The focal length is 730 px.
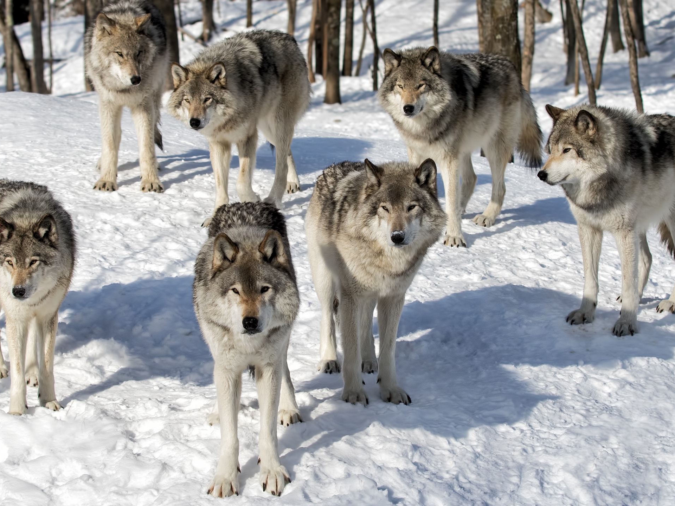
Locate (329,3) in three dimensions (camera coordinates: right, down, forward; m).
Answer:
(-0.20, -6.43, 18.75)

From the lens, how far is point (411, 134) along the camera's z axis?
789 cm

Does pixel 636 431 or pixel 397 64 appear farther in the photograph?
pixel 397 64

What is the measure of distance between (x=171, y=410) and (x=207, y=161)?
5.98 meters

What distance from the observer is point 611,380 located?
17.8 feet

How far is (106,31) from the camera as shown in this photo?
832cm

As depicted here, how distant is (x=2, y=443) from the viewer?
4.37m

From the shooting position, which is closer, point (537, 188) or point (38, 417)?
point (38, 417)

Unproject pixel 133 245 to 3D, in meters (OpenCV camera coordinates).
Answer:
(-2.11, -0.08, 7.49)

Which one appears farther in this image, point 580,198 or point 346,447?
point 580,198

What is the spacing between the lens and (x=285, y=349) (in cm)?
413

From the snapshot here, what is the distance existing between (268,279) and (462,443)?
167 cm

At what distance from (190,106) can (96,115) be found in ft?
17.8

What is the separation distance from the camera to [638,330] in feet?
20.6

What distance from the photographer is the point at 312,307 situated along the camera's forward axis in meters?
6.57

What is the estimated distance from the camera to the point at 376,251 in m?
4.81

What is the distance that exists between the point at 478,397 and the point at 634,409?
1.06 m

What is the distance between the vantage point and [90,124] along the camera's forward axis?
11624 millimetres

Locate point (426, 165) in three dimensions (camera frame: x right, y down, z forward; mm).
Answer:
(604, -592, 4937)

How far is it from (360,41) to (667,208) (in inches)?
949

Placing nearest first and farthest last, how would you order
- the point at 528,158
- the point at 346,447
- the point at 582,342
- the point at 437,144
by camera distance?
the point at 346,447 → the point at 582,342 → the point at 437,144 → the point at 528,158

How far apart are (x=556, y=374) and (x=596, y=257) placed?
4.41 feet

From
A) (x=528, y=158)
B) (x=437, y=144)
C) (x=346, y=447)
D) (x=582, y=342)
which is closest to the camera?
(x=346, y=447)
